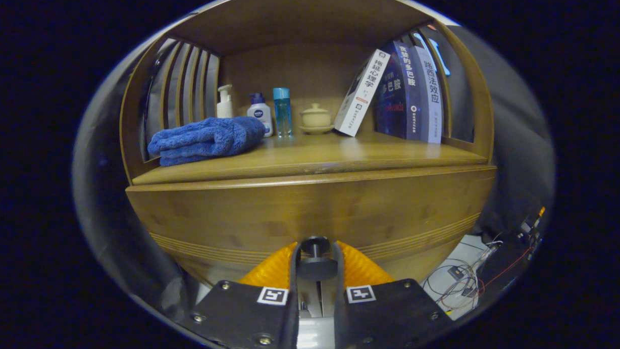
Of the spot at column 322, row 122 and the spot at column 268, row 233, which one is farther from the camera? Looking at the spot at column 268, row 233 and the spot at column 322, row 122, the one further back is the spot at column 322, row 122.
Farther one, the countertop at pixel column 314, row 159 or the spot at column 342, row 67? Of the two, the countertop at pixel column 314, row 159 and the spot at column 342, row 67, the farther is the spot at column 342, row 67.
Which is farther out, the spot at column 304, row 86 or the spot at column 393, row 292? Of the pair the spot at column 304, row 86 and the spot at column 393, row 292, the one farther out is the spot at column 304, row 86.
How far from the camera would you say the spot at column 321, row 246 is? The z-distance from the camera to the spot at column 321, row 246 is 13.8 centimeters.
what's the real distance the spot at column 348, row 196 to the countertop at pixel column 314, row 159 The distance from the spot at column 348, row 196 to the countertop at pixel column 314, row 159 is 4.9 centimeters.
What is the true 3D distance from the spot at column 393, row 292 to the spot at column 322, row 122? The actual distance between the spot at column 393, row 292 and the spot at column 322, row 122 is close to 36.5 centimeters.
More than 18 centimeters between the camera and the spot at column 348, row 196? No.
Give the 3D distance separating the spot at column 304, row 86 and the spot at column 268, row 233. From the spot at column 304, row 86 to the spot at column 268, row 233 it is 45.5 centimeters.
